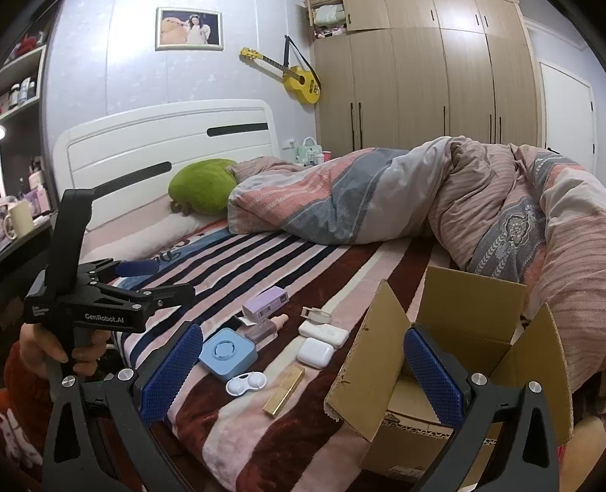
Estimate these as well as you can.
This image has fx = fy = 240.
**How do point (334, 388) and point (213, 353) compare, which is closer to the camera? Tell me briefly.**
I'd say point (334, 388).

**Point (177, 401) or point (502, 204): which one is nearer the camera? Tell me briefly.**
That would be point (177, 401).

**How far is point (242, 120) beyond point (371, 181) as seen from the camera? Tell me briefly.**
79.3 cm behind.

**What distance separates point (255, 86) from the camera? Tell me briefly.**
Its depth is about 149.7 cm.

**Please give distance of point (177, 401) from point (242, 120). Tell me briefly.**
Close to 156.8 cm.

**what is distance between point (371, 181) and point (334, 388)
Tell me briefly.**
Just about 55.8 cm.

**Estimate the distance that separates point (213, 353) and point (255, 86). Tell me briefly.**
About 182.6 cm, straight-line.

